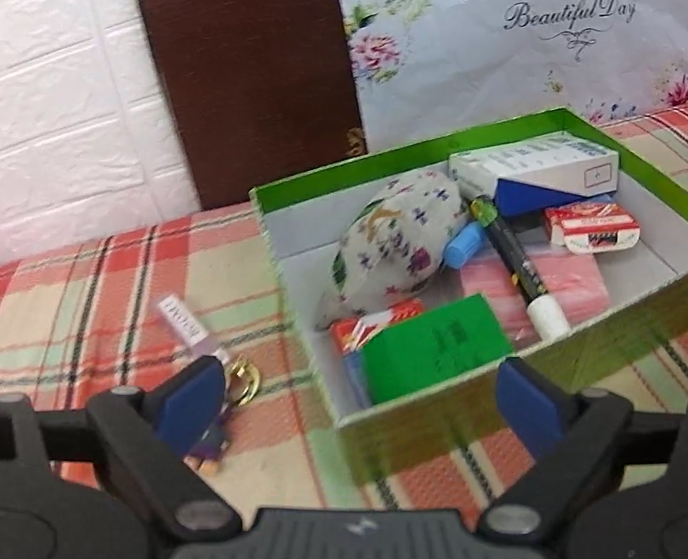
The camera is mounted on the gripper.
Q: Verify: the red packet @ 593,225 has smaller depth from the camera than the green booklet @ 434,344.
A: nope
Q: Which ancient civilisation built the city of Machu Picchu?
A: The Inca civilisation built Machu Picchu.
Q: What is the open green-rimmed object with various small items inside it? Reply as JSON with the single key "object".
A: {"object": "box"}
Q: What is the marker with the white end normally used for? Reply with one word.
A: Writing
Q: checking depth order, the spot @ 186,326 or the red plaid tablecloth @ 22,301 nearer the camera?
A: the spot @ 186,326
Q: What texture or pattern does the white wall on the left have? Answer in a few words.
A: A raised brick pattern
